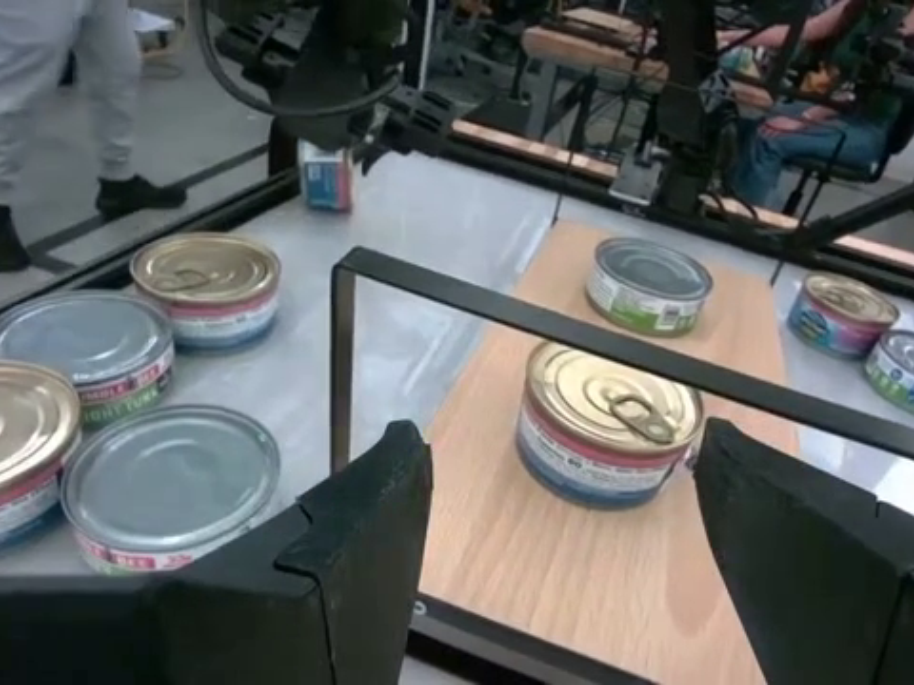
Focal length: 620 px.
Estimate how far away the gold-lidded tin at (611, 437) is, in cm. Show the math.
True size ~ 7.8 cm
Edge pixels: (522, 408), (681, 461)
Size in pixels = sqrt((681 - 522)**2 + (461 - 408)**2) = 168 px
Distance = focal length * true size / size in pixels = 620 * 7.8 / 168 = 28.8 cm
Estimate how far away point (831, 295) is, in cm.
58.3
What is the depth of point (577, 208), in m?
0.760
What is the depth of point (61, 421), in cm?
27.9
